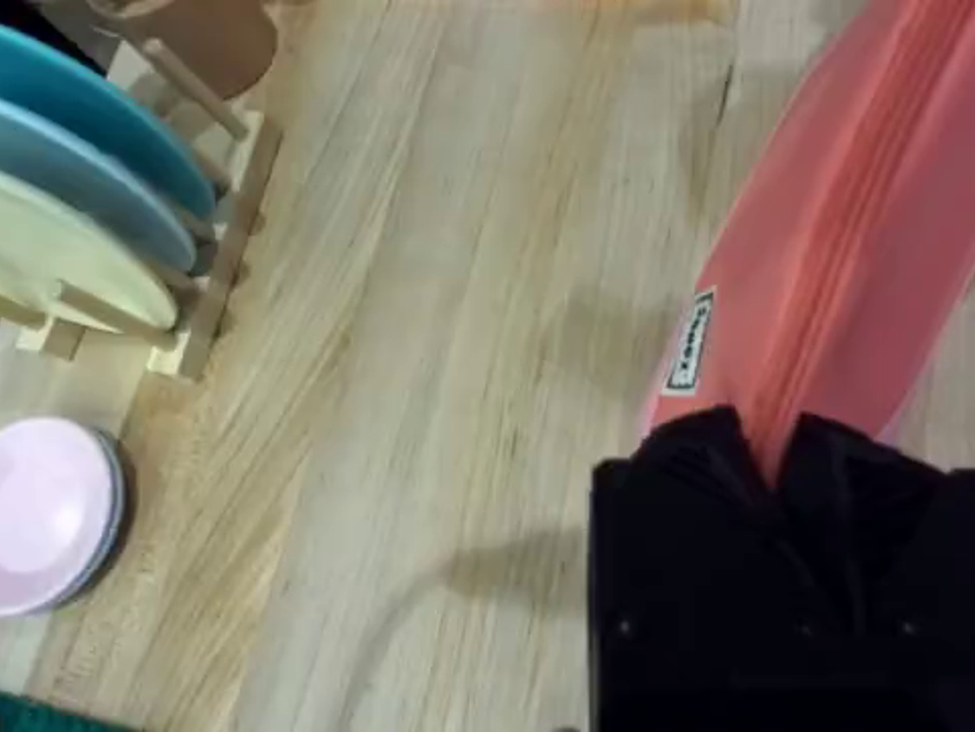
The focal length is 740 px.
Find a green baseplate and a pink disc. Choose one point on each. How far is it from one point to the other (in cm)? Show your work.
Green baseplate: at (1, 702), depth: about 29.0 cm
Pink disc: at (27, 505), depth: about 30.6 cm
Difference across the image: about 7.4 cm
Depth difference = 30.6 - 29.0 = 1.6 cm
Distance = sqrt(difference across the image^2 + depth difference^2) = sqrt(7.4^2 + 1.6^2) = 7.6 cm
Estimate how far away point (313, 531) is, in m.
0.291
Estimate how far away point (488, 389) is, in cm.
29.7
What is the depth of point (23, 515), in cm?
30.6
